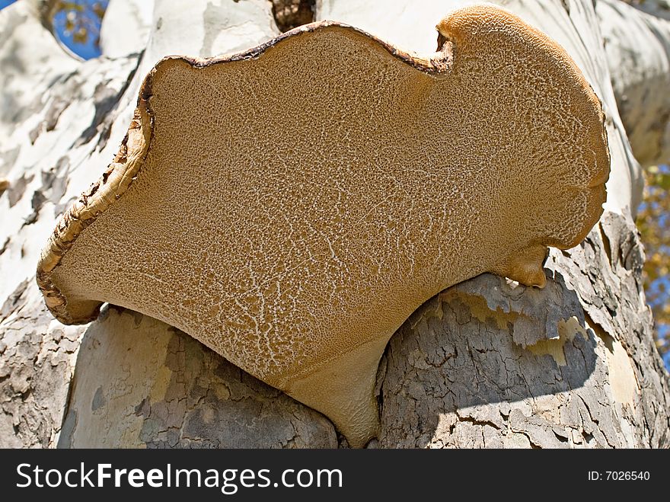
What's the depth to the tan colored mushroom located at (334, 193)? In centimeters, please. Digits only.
52.2
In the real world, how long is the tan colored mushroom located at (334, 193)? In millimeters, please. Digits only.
300
